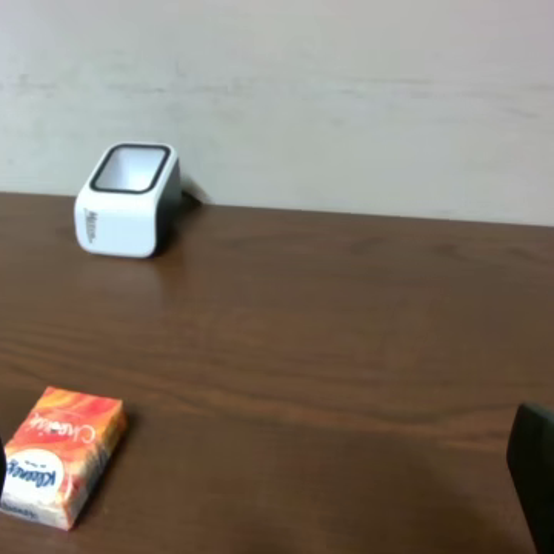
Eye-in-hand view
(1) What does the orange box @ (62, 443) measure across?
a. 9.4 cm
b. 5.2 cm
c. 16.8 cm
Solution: b
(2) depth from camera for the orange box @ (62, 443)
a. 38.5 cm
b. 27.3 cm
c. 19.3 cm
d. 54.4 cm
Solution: b
